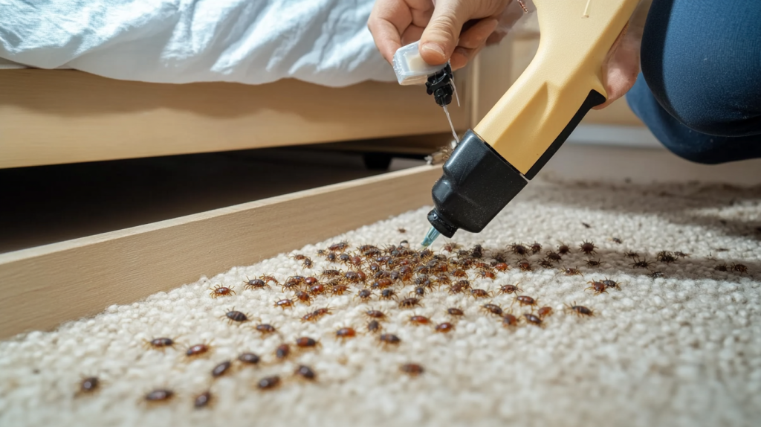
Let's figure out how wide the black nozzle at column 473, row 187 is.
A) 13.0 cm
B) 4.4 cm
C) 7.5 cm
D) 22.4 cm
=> B
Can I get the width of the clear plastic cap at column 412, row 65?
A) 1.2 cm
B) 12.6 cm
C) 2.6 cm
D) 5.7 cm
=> C
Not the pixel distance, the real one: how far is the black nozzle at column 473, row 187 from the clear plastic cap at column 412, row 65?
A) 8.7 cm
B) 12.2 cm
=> A
